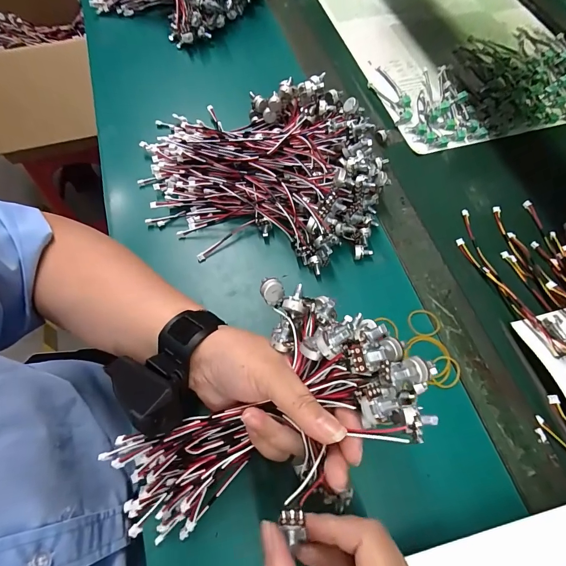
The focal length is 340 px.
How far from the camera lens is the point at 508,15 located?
59.9 cm

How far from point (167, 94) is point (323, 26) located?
0.292 m

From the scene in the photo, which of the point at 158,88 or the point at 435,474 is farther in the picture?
the point at 158,88

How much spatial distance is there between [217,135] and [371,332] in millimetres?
297

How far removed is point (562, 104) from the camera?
1.640ft

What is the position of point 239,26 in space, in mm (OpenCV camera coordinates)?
(-68, -402, 540)

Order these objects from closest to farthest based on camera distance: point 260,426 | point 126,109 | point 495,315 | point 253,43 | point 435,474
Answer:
point 260,426 → point 435,474 → point 495,315 → point 126,109 → point 253,43

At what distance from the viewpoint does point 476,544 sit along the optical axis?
0.827 feet

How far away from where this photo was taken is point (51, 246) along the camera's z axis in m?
0.305

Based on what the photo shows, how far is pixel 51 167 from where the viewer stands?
85.6cm

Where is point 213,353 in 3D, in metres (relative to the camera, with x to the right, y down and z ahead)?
(-0.049, 0.050, 0.242)

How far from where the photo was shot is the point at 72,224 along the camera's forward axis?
0.334 meters

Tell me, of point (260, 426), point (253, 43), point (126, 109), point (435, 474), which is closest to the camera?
point (260, 426)

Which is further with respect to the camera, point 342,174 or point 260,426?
point 342,174

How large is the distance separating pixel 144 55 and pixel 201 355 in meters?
0.493

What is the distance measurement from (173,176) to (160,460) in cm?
29.1

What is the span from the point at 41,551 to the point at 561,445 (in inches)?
16.05

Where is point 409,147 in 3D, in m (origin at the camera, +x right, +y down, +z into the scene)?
(0.172, -0.184, 0.467)

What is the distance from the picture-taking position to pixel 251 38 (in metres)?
0.527

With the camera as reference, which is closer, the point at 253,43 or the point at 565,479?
the point at 565,479

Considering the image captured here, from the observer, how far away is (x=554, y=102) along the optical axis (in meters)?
0.500

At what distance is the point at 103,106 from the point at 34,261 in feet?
0.935

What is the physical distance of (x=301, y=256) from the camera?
0.372 meters
